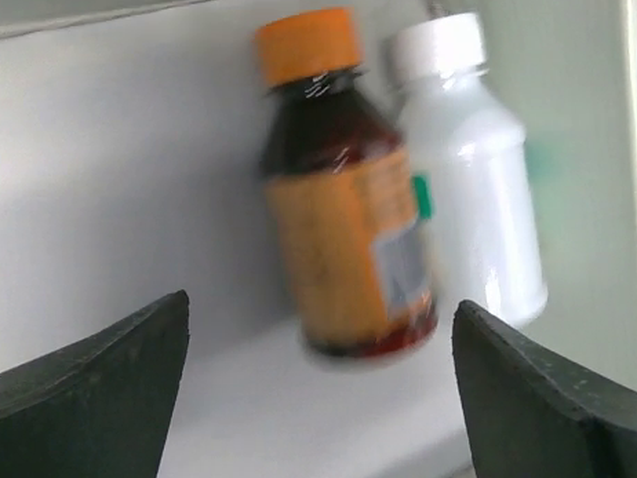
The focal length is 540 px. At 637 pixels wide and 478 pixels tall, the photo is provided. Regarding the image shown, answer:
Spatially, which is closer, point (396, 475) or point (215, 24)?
point (215, 24)

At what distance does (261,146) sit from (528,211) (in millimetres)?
90

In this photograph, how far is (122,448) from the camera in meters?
0.105

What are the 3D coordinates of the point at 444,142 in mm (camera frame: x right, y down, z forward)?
(38, -29, 161)

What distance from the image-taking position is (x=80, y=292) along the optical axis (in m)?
0.165

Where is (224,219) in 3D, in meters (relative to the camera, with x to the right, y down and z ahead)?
(-0.031, -0.006, 0.180)

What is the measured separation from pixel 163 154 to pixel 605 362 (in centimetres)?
16.2

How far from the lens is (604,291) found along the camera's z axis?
6.72 inches

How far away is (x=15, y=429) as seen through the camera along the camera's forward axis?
72 mm

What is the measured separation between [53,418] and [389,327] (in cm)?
9.4

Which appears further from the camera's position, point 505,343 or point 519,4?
point 519,4

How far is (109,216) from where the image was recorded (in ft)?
0.541

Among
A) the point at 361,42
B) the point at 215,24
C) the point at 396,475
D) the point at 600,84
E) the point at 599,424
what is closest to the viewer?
the point at 599,424

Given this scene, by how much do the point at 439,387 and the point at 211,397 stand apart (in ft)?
0.326

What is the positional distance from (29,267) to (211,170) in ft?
0.198

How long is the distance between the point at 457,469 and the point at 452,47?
18.2 centimetres

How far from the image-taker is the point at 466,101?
16.2 centimetres

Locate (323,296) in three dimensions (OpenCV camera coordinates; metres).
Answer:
(0.001, 0.016, 0.154)

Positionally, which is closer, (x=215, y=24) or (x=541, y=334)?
(x=215, y=24)

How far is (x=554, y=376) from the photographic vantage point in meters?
0.088

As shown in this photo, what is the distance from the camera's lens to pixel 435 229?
167mm

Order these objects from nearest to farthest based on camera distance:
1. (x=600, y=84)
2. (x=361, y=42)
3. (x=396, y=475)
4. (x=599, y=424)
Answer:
(x=599, y=424) < (x=600, y=84) < (x=361, y=42) < (x=396, y=475)

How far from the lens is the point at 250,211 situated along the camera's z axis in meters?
0.183
